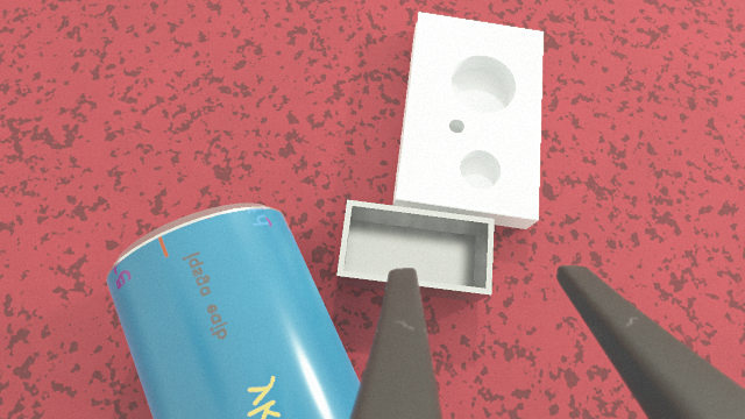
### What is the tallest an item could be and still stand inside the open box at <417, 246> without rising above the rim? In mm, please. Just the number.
23

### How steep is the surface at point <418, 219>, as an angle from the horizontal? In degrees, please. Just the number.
89

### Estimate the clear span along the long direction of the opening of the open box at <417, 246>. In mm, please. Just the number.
65

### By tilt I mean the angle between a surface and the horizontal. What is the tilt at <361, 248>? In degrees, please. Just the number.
0

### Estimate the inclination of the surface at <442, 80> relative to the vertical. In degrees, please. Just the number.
90

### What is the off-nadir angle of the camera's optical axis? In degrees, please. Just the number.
18

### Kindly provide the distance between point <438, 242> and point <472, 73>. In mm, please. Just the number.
102

